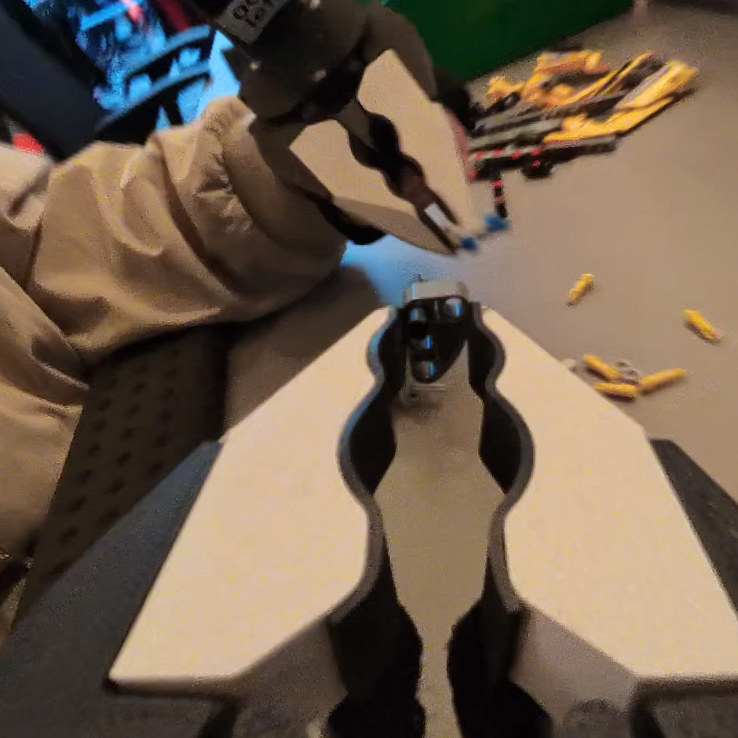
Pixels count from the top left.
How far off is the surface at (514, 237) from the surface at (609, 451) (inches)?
14
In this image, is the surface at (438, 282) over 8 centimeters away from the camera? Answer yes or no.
Yes.
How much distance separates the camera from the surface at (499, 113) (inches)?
21
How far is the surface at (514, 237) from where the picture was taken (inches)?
16
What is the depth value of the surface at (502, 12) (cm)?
62
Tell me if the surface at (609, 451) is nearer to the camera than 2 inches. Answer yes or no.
No.
